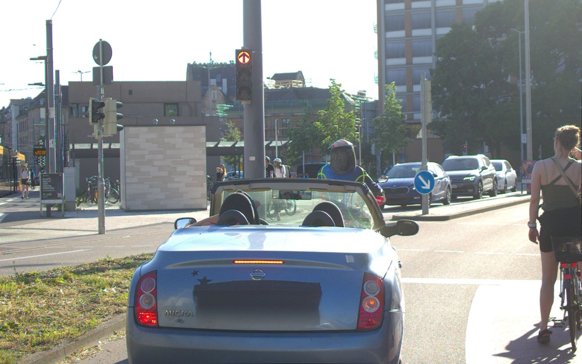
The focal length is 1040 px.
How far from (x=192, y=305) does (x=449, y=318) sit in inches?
200

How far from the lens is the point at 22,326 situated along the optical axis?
8799 millimetres

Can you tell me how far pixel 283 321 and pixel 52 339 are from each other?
9.52 feet

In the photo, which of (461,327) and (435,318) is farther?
(435,318)

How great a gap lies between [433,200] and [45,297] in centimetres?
2241

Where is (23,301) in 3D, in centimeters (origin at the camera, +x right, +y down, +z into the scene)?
(-267, 122, 1042)

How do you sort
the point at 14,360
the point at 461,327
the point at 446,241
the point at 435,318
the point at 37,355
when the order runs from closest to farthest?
the point at 14,360
the point at 37,355
the point at 461,327
the point at 435,318
the point at 446,241

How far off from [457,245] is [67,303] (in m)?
10.2

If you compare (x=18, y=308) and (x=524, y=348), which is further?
(x=18, y=308)

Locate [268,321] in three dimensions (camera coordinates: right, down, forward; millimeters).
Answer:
(-115, 805, 5879)

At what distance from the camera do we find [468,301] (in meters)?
11.5

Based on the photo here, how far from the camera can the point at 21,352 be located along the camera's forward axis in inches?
305

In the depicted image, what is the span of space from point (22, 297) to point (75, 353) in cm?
278

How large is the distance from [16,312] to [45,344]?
1.68 metres

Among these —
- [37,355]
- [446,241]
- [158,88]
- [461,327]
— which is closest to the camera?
[37,355]

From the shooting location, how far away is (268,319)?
5774mm

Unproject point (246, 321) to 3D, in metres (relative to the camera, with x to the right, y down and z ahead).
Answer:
(-0.24, 0.81, 5.90)

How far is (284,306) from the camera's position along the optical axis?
591 centimetres

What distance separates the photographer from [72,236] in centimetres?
2368

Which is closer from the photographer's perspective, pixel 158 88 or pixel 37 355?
pixel 37 355

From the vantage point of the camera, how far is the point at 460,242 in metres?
19.7

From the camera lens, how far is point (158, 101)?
72.2m

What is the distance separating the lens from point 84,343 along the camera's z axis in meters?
8.26
